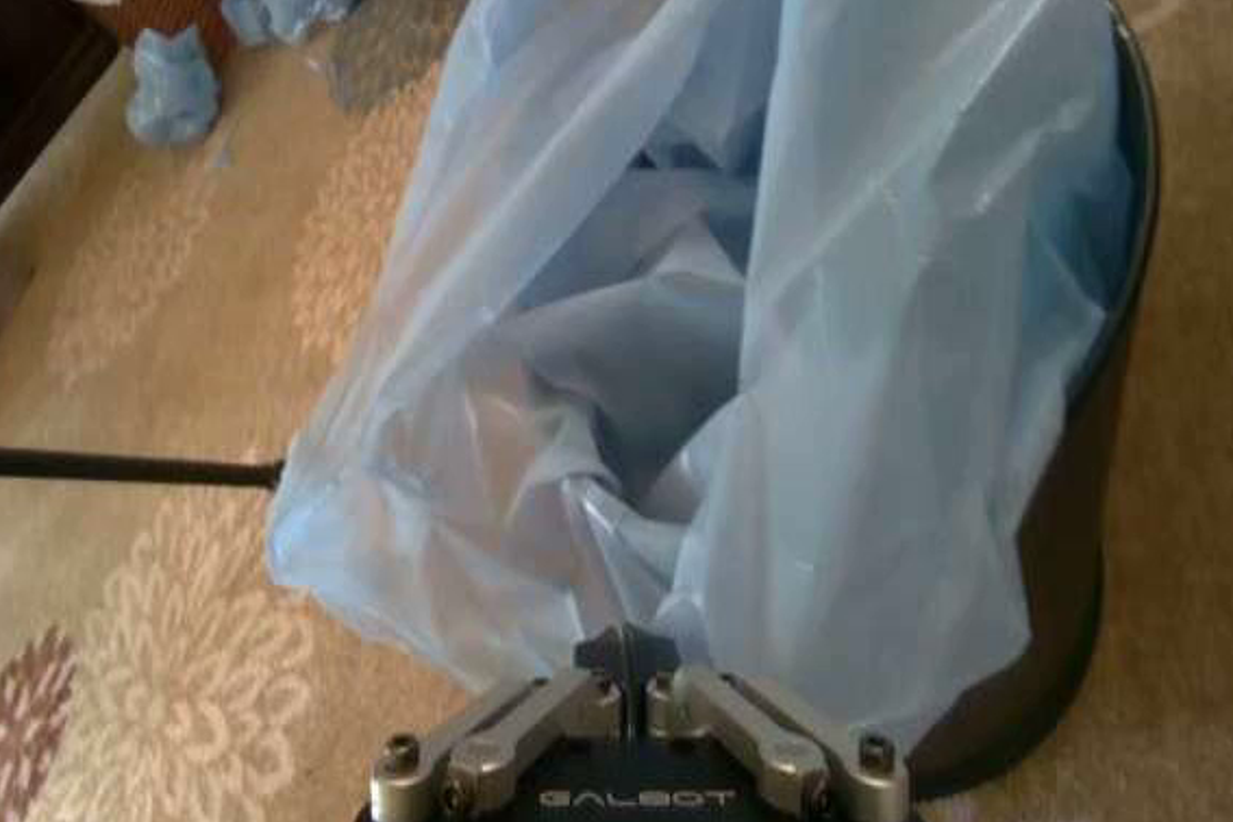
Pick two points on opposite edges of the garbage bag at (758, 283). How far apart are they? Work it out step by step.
True size: about 22.6 cm
Edge pixels: (406, 196), (1077, 363)
Size in the image = sqrt((1077 - 406)^2 + (363 - 196)^2) = 691 px
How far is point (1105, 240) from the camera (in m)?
0.205
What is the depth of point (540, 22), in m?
0.275
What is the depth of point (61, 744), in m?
0.774
